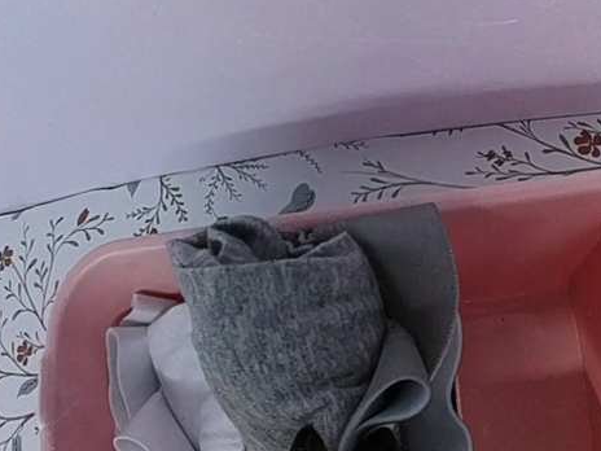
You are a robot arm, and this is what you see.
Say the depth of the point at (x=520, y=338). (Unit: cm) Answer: 15.8 cm
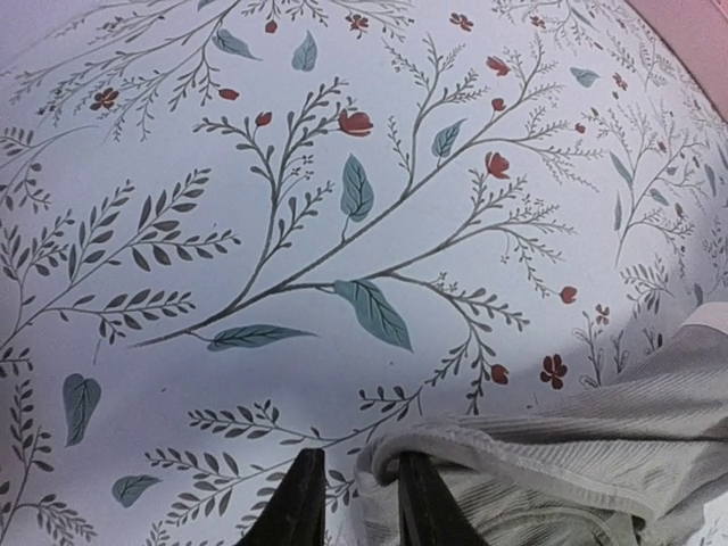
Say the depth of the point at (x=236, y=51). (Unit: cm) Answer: 17.1 cm
